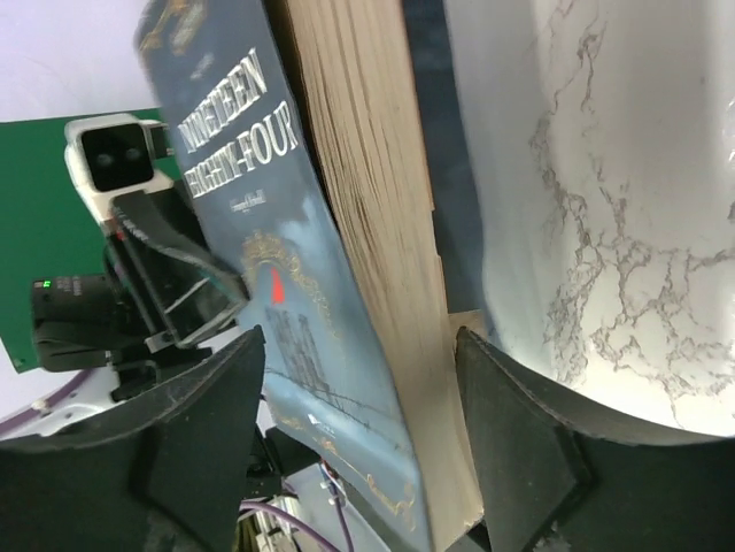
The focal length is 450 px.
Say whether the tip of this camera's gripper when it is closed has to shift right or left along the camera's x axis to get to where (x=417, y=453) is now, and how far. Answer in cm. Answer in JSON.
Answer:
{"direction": "right", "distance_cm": 1.9}

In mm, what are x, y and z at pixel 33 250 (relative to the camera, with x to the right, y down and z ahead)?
(-393, -32, 527)

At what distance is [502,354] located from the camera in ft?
0.387

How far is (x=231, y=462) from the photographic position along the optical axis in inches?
4.33

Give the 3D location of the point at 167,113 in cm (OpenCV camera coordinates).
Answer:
(-9.4, -7.8, 21.1)

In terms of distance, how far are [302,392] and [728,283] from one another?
164 millimetres

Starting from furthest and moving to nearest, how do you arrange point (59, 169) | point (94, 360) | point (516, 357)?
1. point (59, 169)
2. point (94, 360)
3. point (516, 357)

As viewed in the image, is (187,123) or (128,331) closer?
(187,123)

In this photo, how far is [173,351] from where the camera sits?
13.99 inches

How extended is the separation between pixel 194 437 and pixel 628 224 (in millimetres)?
155

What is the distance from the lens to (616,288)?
0.171 meters

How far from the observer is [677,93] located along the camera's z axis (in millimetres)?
136

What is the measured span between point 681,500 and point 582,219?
0.476ft

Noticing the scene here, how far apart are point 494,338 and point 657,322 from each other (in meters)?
0.091

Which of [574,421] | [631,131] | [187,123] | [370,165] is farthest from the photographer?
[187,123]

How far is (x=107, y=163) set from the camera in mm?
288

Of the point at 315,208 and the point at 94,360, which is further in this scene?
the point at 94,360

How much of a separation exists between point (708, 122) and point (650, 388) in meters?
0.096

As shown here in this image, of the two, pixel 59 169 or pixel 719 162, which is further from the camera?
pixel 59 169

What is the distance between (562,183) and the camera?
0.179 meters

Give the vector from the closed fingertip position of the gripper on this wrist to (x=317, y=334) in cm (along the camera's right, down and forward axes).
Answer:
(-1.6, 0.1, 2.1)

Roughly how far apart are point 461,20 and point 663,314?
15.0cm

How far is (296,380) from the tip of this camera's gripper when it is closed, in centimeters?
6.8

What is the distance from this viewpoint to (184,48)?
17.2 cm

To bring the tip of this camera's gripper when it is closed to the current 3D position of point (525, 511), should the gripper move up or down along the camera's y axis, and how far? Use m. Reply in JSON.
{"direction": "down", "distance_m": 0.024}

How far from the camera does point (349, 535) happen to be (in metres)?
0.570

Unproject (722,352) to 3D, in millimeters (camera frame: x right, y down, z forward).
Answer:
(116, 24, 144)
